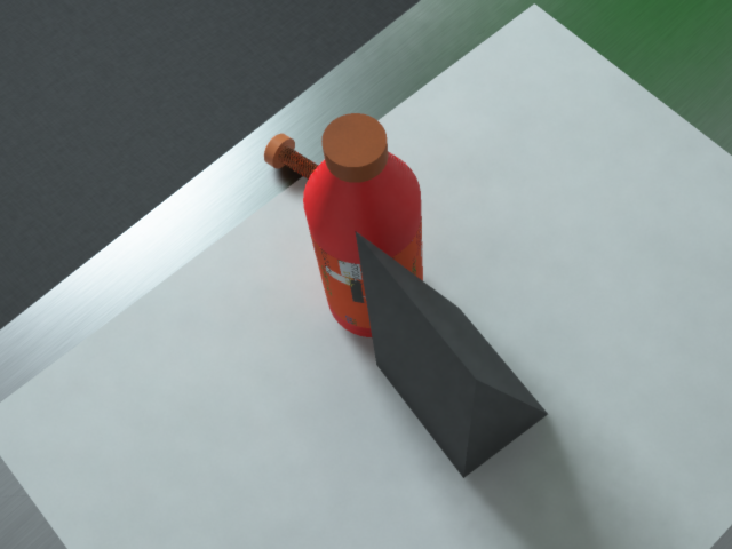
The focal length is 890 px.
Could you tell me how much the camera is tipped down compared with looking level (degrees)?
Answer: 63
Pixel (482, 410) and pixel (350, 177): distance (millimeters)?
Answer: 122
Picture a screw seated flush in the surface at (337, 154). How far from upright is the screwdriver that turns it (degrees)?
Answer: 1
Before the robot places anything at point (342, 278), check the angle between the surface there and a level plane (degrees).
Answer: 90
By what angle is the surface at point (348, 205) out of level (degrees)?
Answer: 63
